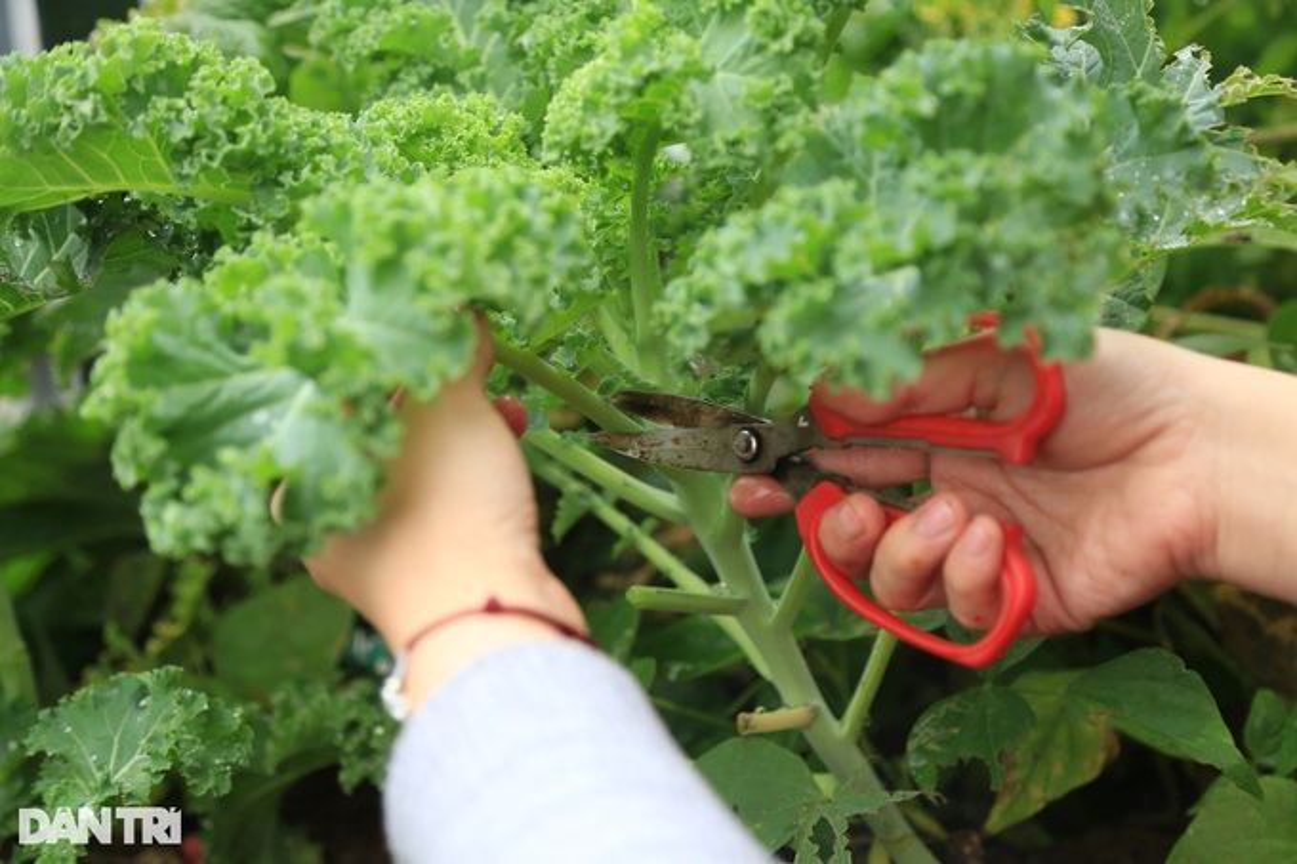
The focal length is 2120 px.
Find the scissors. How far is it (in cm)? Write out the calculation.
Pixel: (823, 489)
Endpoints: (617, 401), (1021, 531)
Apparent size = sqrt((1021 - 617)^2 + (531 - 401)^2) = 424 px
Physical size ≈ 17.3 cm
Distance from the camera = focal length * physical size / apparent size = 2120 * 17.3 / 424 = 86.5 cm
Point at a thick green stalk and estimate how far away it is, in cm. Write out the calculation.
Pixel: (645, 260)
Endpoints: (645, 130), (651, 380)
Apparent size = sqrt((651 - 645)^2 + (380 - 130)^2) = 250 px
Physical size ≈ 10.5 cm
Distance from the camera = focal length * physical size / apparent size = 2120 * 10.5 / 250 = 89.0 cm
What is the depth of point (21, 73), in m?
0.847
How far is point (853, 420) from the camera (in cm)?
84.9
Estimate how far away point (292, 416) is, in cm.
70.6
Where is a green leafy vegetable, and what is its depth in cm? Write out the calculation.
Pixel: (321, 353)
Endpoints: (126, 483), (561, 185)
Apparent size = sqrt((561 - 126)^2 + (483 - 185)^2) = 527 px
Physical size ≈ 17.8 cm
Distance from the camera = focal length * physical size / apparent size = 2120 * 17.8 / 527 = 71.6 cm
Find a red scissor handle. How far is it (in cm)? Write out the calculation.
Pixel: (967, 428)
Endpoints: (824, 433), (1065, 405)
Apparent size = sqrt((1065 - 824)^2 + (433 - 405)^2) = 243 px
Physical size ≈ 9.2 cm
Distance from the camera = focal length * physical size / apparent size = 2120 * 9.2 / 243 = 80.3 cm
